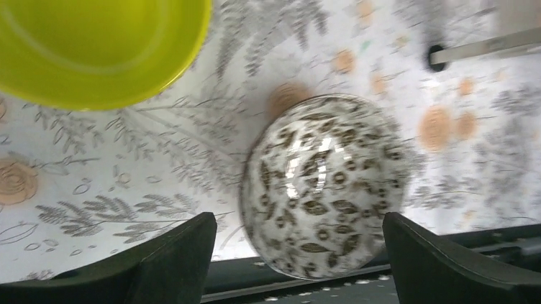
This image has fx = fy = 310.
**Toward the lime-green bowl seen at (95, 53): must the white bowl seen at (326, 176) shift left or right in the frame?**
left

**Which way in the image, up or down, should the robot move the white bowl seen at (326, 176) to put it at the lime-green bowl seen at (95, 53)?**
up

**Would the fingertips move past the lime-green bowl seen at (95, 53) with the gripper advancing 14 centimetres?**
yes

